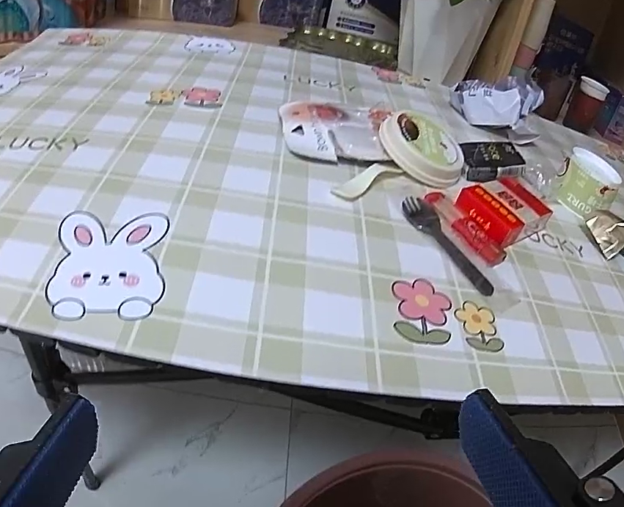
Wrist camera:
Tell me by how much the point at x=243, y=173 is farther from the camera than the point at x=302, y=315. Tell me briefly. Close to 94 mm.
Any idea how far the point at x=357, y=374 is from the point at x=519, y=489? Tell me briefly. Around 157 mm, point to point.
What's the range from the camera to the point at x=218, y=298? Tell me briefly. 249 mm.
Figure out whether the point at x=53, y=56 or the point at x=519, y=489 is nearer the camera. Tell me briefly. Closer: the point at x=519, y=489
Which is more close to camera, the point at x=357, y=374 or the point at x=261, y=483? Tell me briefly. Going with the point at x=357, y=374.
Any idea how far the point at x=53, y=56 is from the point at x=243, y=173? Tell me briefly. 374 mm
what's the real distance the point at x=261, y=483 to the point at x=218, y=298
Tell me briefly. Somewhere around 503 mm.
